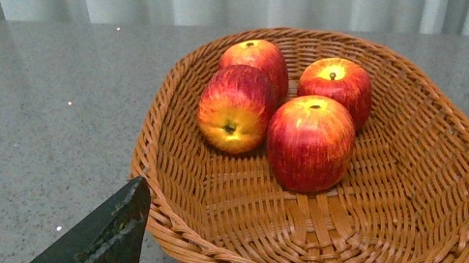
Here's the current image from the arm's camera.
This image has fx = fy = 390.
Prompt: Is the width of one of the apples small enough for fingers that open to 0.04 m? (yes/no)
Response: No.

Prompt: In the displayed image, does the basket seen at <319, 261> lie down or up relative to the apples?
Response: down

Prompt: Camera stays still; the basket seen at <319, 261> moves. Right or left to be horizontally centred?
Response: left

